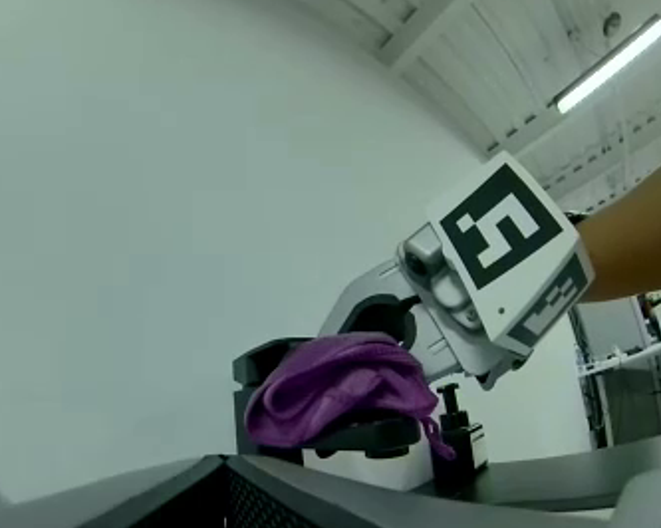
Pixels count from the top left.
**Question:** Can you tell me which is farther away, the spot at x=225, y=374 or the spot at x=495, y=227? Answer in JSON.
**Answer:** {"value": "spot at x=225, y=374"}

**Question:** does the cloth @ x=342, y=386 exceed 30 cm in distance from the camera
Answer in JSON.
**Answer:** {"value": false}

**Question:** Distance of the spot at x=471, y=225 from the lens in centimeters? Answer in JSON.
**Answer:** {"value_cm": 17.8}

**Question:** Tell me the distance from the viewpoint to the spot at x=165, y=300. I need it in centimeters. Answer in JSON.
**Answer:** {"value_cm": 26.2}

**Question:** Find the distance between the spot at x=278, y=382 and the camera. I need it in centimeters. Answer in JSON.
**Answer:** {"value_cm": 16.9}

